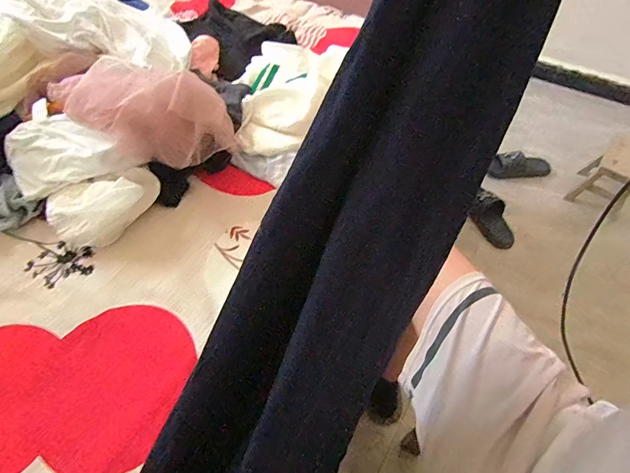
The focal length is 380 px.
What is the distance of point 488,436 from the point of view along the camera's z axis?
43.8cm

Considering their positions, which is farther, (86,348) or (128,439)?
(86,348)

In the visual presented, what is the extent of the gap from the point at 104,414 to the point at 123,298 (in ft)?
0.554

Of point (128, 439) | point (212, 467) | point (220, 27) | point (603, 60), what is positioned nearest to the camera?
point (212, 467)

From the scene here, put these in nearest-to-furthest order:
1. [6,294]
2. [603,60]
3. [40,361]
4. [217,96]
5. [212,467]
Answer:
[212,467], [40,361], [6,294], [217,96], [603,60]

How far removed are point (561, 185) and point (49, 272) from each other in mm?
1673

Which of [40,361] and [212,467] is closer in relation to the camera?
[212,467]

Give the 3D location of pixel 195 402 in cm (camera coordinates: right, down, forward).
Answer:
(-13.1, 18.1, 41.4)

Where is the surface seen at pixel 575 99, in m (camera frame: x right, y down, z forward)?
(1.289, -0.677, 1.873)

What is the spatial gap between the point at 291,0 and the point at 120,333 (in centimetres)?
117.8

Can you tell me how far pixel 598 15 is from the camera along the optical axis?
1571 millimetres

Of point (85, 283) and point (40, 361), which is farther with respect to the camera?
point (85, 283)

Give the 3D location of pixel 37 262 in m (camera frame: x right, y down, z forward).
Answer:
(-0.451, 0.043, 0.616)

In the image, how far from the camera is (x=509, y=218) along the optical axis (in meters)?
1.398

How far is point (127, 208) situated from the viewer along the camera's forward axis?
647 millimetres

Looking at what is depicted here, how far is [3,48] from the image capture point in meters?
0.679

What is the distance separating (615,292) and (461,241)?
0.486m

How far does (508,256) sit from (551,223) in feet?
0.819

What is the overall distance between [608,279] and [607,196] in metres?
0.320

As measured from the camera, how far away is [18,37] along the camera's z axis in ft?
2.273

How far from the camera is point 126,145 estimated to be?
652 mm

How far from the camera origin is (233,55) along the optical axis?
42.38 inches

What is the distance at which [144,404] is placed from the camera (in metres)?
0.492
